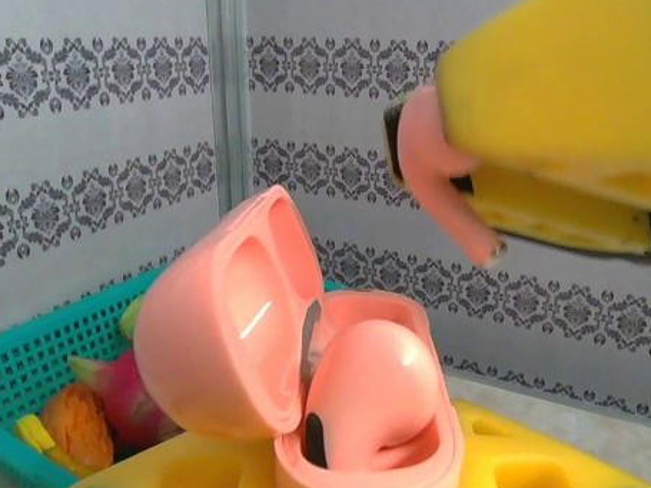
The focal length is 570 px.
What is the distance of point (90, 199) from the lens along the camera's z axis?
24.56 inches

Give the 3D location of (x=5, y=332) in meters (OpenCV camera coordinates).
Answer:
(-0.305, 0.084, 0.554)

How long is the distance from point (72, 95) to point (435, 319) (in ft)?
1.65

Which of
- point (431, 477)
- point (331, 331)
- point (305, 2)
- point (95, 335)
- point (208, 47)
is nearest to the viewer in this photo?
point (431, 477)

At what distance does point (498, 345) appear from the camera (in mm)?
709

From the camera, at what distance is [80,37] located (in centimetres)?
57.8

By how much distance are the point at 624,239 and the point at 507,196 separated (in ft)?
0.10

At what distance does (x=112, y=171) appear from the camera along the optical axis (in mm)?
642

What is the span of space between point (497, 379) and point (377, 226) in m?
0.25

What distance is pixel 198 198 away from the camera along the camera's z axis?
0.78 meters

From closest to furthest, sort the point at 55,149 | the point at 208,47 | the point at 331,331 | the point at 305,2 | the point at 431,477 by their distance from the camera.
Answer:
the point at 431,477 < the point at 331,331 < the point at 55,149 < the point at 305,2 < the point at 208,47

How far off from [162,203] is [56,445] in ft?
1.09

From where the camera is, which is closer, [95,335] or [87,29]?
[87,29]

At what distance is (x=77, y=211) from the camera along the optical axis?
2.013 ft

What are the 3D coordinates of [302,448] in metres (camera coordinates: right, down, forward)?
(-0.002, 0.022, 0.062)

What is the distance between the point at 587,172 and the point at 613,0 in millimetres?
22

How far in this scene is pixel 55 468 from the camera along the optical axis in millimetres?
387

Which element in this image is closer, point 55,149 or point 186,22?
point 55,149

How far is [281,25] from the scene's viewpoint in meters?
0.71

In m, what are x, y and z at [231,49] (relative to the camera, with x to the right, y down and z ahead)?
(-0.123, -0.254, 0.736)

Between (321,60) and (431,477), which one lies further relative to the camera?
(321,60)

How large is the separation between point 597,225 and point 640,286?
0.57m

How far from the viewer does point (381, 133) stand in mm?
696
